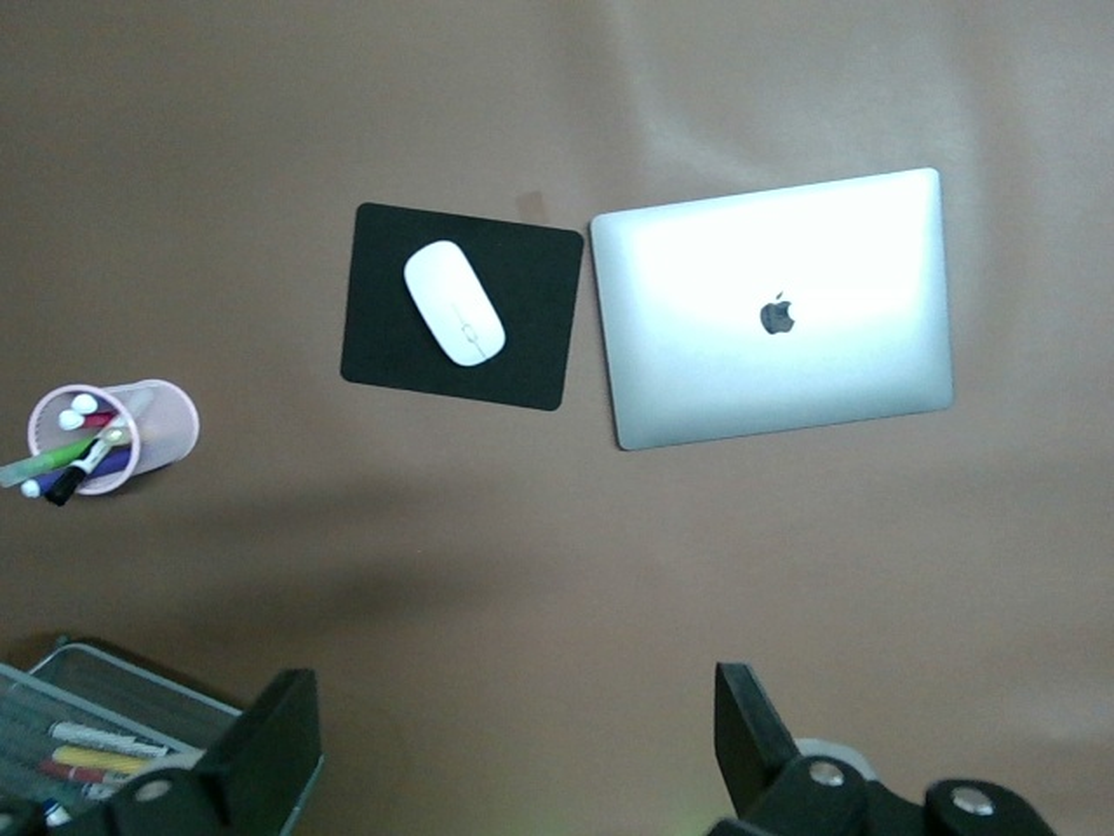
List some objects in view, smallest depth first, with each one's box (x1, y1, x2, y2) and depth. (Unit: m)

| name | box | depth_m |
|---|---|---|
| marker pen | [57, 409, 117, 432] | 0.508 |
| marker pen | [71, 392, 113, 415] | 0.512 |
| marker pen | [0, 437, 94, 488] | 0.526 |
| marker pen | [44, 418, 127, 507] | 0.528 |
| marker pen | [21, 448, 131, 498] | 0.555 |
| white computer mouse | [404, 240, 507, 366] | 0.588 |
| pink pen holder | [28, 380, 200, 495] | 0.591 |
| silver laptop | [592, 169, 952, 449] | 0.593 |
| black mouse pad | [341, 204, 583, 409] | 0.604 |
| marker pen | [49, 721, 171, 758] | 0.620 |
| marker pen | [52, 745, 150, 775] | 0.620 |
| marker pen | [38, 759, 131, 785] | 0.624 |
| mesh metal tray | [30, 643, 240, 749] | 0.636 |

